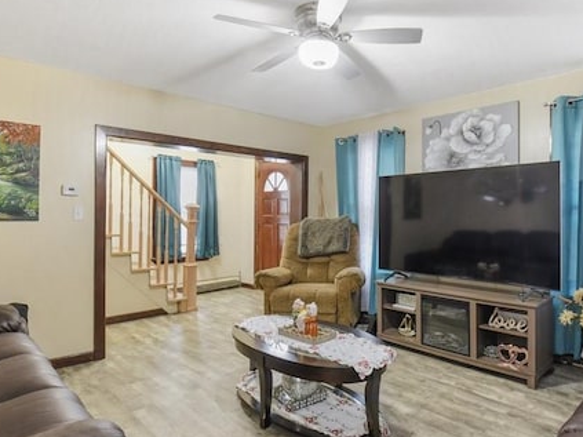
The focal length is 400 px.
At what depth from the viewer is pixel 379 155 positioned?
4.35m

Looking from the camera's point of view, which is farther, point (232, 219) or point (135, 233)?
point (232, 219)

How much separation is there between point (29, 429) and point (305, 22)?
2182 millimetres

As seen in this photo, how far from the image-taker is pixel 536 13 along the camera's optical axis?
7.00 ft

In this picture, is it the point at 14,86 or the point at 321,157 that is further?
the point at 321,157

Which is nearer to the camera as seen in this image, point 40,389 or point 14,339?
point 40,389

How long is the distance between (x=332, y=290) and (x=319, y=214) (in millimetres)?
1393

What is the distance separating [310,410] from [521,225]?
6.77 feet

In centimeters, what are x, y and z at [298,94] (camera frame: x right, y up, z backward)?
(8, 120, -389)

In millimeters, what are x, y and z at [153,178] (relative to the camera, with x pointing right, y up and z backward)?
(-2000, 602, -6300)

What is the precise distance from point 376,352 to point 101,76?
3.15m

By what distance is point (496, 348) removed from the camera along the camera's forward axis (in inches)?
120

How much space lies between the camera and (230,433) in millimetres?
2319

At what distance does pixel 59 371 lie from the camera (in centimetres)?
344

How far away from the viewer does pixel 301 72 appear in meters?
3.32

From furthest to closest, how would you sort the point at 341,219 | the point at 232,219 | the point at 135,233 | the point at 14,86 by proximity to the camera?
the point at 232,219, the point at 135,233, the point at 341,219, the point at 14,86

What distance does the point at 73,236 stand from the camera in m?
3.60

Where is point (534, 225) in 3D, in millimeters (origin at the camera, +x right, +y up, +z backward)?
(1861, -53, -2879)

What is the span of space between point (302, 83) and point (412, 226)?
1.67 meters

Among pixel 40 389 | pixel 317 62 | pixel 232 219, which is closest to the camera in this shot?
pixel 40 389

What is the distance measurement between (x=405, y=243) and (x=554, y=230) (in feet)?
4.41

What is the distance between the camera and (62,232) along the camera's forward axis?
11.7 ft

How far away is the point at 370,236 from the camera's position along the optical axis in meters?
4.48
